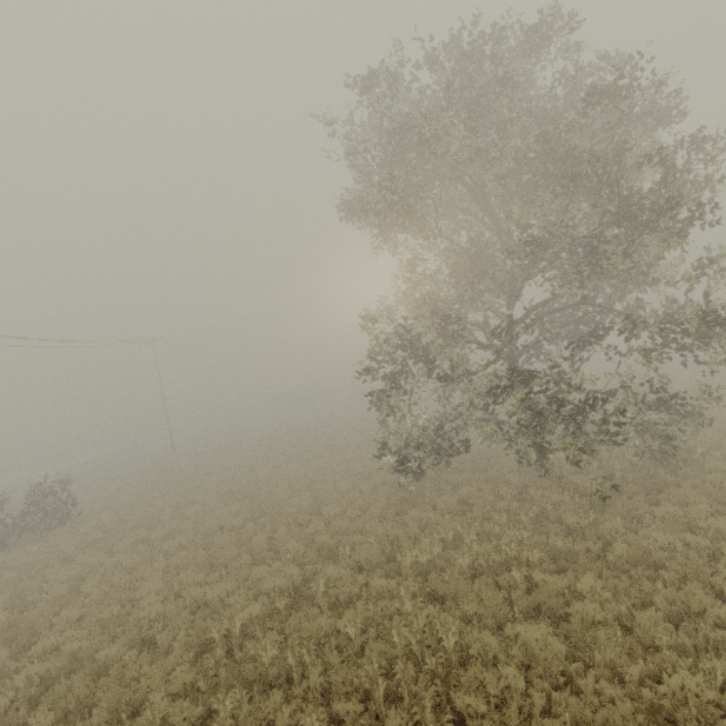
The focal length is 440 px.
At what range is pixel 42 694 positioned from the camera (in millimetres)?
8612

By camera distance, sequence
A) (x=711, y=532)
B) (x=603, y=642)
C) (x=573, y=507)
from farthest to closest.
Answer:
(x=573, y=507)
(x=711, y=532)
(x=603, y=642)

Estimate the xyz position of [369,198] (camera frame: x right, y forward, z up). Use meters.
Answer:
(0.15, 14.36, 5.26)

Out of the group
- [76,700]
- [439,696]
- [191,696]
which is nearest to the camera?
[439,696]

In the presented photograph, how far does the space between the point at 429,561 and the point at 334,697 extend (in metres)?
5.11

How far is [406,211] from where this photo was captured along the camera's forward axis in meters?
13.6

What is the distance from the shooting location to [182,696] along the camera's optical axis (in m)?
7.66

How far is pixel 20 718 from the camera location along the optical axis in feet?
25.3

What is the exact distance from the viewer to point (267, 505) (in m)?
18.4

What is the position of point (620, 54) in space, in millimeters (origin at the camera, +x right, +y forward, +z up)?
(7373, 13480, 8867)

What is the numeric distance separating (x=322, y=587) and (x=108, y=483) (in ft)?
96.3

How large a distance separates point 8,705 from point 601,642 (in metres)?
11.4

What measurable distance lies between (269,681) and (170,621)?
3.63 m

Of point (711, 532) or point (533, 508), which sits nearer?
point (711, 532)

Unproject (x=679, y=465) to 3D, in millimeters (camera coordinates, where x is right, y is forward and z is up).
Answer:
(9561, 13946, -3158)

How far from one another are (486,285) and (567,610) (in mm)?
12231

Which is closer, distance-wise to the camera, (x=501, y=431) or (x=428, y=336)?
(x=501, y=431)

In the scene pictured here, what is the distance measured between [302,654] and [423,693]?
2537mm

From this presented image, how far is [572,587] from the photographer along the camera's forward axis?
8.59 meters

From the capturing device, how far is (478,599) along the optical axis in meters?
8.71

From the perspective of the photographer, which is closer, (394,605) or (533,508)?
(394,605)

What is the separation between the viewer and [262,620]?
9.75 m

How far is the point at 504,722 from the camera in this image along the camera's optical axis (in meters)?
6.16
